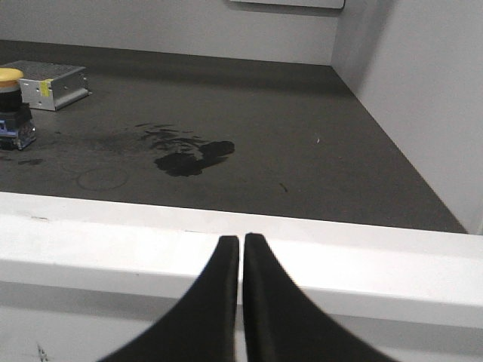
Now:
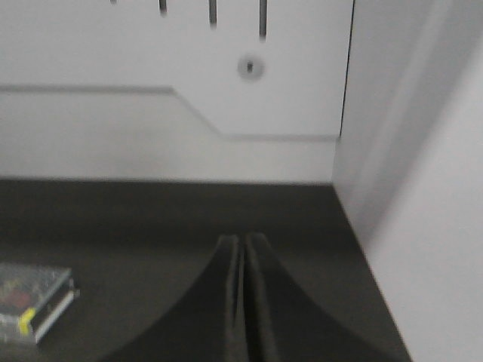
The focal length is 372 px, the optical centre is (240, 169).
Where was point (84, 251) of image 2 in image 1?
[95, 77]
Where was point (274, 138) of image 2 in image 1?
[279, 12]
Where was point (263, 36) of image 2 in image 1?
out of view
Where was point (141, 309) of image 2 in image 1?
[150, 104]
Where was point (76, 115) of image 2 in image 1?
out of view
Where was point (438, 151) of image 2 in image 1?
out of view
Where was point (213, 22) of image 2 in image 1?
out of view
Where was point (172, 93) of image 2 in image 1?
out of view
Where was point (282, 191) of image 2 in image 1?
[283, 65]
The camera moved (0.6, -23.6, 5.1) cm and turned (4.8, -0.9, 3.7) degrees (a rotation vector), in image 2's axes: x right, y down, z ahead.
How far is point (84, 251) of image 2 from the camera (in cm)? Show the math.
Match in image 1: (95, 77)
Lens distortion: small
With the camera's turn undone = (95, 77) rotated by (-4.8, 0.9, -3.7) degrees = (99, 119)
Disparity in y = 119 - 251 = -132 px
Pixels from centre = 119 - 169 = -50 px
Depth = (focal length * move down - pixels from centre * move ahead) / disparity = (372 * (-23.6) - (-50) * 5.1) / (-132) = (-8779.2 - (-255)) / (-132) = -8524.2 / (-132) = 64.6 cm
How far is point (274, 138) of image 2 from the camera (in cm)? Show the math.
Match in image 1: (279, 12)
Lens distortion: small
With the camera's turn undone = (279, 12) rotated by (-4.8, 0.9, -3.7) degrees = (275, 45)
Disparity in y = 45 - 138 = -93 px
Pixels from centre = 45 - 169 = -124 px
Depth = (focal length * move down - pixels from centre * move ahead) / disparity = (372 * (-23.6) - (-124) * 5.1) / (-93) = (-8779.2 - (-632.4)) / (-93) = -8146.8 / (-93) = 87.6 cm
